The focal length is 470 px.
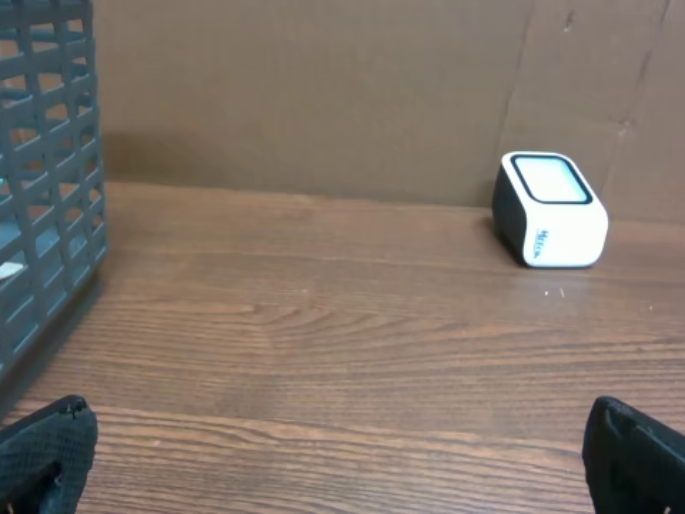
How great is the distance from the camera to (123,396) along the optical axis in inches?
12.25

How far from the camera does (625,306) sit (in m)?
0.438

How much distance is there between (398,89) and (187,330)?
0.373 meters

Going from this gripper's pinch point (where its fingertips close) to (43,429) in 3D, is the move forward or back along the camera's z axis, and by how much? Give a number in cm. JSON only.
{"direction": "back", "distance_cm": 1.9}

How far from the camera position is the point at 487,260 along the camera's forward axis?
499mm

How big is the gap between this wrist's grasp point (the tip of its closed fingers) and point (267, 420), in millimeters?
225

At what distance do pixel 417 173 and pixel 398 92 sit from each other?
0.106m

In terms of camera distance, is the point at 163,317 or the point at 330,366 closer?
the point at 330,366

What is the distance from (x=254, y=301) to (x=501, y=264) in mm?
260

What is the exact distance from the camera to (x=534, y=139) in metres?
0.575

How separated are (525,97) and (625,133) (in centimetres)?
13.3

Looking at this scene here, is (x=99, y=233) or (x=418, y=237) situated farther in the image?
(x=418, y=237)

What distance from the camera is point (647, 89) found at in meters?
0.538

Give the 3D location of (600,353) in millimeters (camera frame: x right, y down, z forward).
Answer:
(209, 78, 378)

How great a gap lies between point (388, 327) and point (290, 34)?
0.362m

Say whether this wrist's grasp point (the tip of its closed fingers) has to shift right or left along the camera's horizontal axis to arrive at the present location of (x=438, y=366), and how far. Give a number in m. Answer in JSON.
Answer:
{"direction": "right", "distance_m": 0.076}

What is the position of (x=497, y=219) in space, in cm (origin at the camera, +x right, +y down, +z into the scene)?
(18.4, -4.5, 55.3)

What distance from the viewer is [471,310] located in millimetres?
418

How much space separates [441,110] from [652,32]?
0.237 metres

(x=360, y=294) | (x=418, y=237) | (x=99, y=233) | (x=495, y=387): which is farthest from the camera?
(x=418, y=237)

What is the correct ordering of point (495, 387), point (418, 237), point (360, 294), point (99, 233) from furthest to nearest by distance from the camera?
point (418, 237) > point (360, 294) > point (99, 233) > point (495, 387)

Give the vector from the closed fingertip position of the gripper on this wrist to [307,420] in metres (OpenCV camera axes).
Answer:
(-0.020, 0.074, 0.210)

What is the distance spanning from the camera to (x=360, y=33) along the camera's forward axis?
530 millimetres

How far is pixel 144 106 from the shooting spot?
0.589 metres

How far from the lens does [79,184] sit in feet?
1.075

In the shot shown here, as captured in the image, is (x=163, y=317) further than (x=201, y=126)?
No

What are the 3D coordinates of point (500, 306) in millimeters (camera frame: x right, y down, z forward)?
(145, 45, 427)
